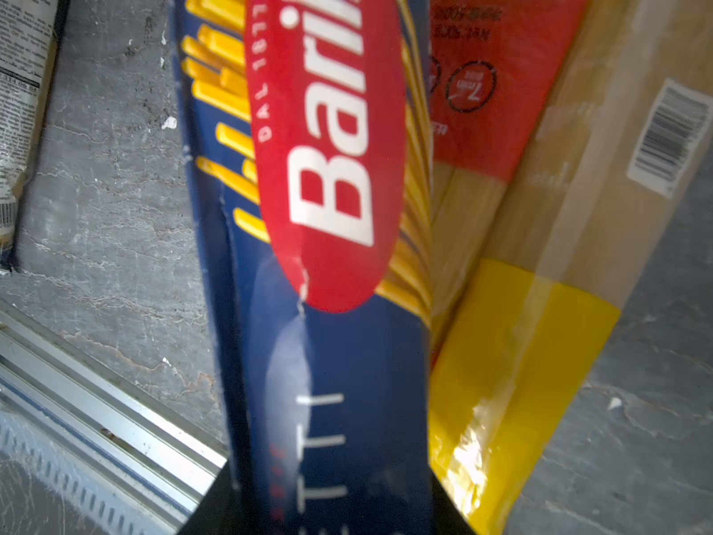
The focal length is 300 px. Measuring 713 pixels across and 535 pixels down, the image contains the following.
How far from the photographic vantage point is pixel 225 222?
6.0cm

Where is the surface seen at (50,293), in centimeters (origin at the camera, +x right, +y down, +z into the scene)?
(-26.2, 2.0, 23.4)

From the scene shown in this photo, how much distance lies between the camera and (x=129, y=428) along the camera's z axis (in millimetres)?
233

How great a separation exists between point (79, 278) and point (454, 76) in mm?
298

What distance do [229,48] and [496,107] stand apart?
0.118m

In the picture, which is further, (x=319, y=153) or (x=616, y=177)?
(x=616, y=177)

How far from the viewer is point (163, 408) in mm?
226

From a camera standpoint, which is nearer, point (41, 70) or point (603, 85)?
point (603, 85)

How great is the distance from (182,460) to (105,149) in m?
0.232

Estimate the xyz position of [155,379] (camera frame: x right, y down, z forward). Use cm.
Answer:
(-15.9, 8.2, 22.4)

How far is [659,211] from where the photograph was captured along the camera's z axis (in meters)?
0.136

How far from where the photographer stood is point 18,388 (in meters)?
0.252

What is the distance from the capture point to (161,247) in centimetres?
21.0

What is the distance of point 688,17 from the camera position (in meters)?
0.126

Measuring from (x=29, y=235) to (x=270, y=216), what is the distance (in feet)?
1.038

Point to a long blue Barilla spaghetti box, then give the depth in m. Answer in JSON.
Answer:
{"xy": [329, 186], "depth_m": 0.055}

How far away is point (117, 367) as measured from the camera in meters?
0.229

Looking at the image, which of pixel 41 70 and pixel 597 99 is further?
pixel 41 70
